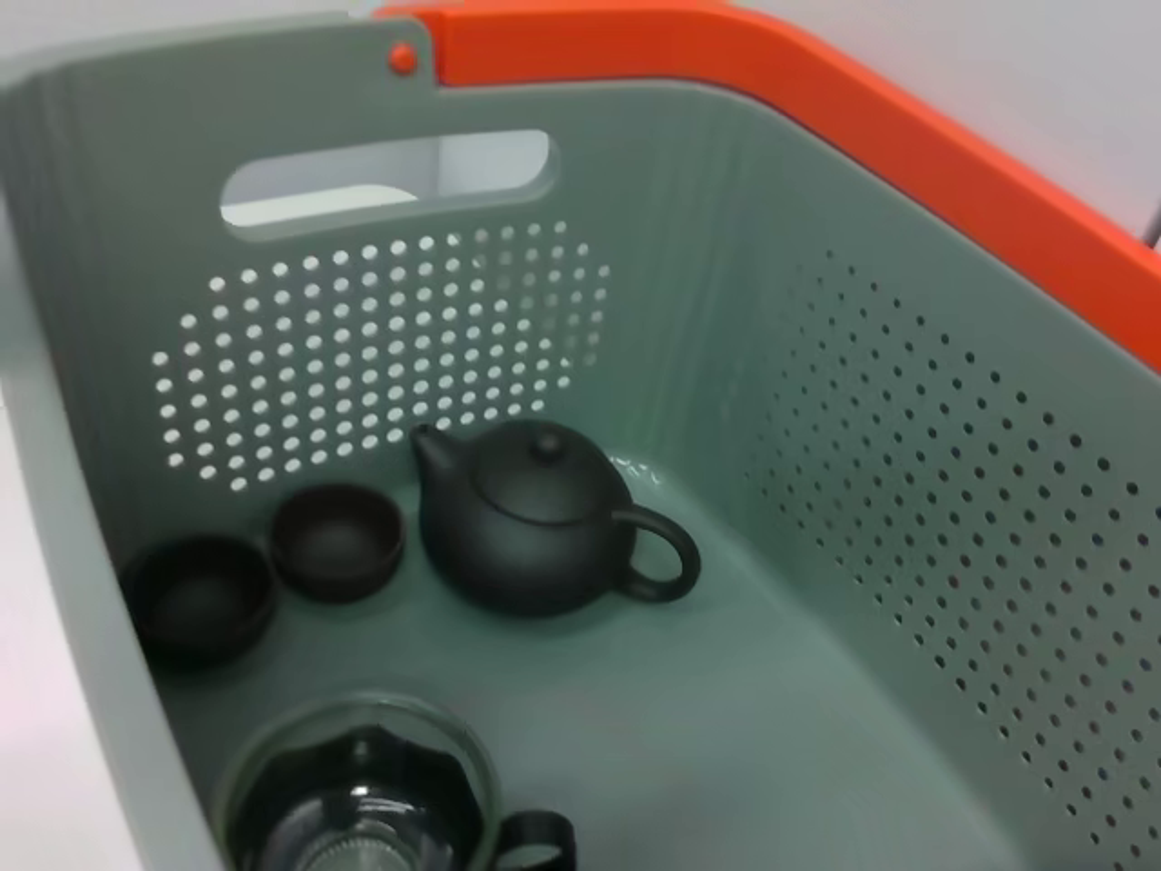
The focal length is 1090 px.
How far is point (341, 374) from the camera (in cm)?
39.4
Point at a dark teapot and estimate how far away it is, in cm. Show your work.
Position in the image: (536, 527)
Edge pixels: (546, 422), (567, 611)
Span in pixels = √((567 - 546)² + (611 - 422)²) = 190 px
Real span ≈ 6.8 cm
Distance from the camera = focal length · real span / span in pixels = 1090 · 6.8 / 190 = 39.0 cm
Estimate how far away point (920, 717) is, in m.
0.400
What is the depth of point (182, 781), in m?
0.179
